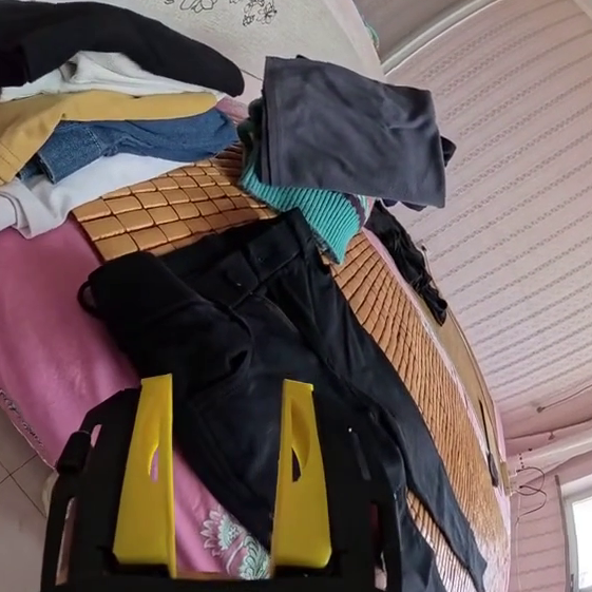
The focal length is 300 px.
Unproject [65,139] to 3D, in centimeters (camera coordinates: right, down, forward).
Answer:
(-18.8, -15.6, 20.0)

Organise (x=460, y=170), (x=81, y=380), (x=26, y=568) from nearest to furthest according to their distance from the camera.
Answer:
(x=81, y=380), (x=26, y=568), (x=460, y=170)

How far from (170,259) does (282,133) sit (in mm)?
317

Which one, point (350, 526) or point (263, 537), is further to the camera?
point (263, 537)

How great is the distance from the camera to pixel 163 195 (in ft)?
1.122

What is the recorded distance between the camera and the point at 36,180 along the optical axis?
0.198 meters

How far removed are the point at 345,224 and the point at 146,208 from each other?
1.267 ft

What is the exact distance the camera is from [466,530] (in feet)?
1.873

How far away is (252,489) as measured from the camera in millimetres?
191

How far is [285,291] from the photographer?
389mm

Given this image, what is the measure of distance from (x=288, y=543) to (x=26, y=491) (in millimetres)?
722

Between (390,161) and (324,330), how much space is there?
33.6cm

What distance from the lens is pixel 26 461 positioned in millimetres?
391

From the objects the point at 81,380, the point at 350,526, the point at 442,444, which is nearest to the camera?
the point at 350,526

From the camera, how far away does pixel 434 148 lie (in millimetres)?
537

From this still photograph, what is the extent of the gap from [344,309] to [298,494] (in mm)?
445

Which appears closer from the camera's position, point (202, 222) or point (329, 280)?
point (202, 222)

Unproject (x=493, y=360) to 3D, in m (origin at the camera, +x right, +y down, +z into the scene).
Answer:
(1.566, 0.391, 2.076)

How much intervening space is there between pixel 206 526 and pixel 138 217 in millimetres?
306

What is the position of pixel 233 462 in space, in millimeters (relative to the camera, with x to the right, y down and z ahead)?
(-43, 122, 192)

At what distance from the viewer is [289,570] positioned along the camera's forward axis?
0.048 m

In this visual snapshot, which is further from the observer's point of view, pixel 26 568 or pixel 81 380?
pixel 26 568

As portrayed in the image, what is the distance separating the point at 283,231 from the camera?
1.369 ft
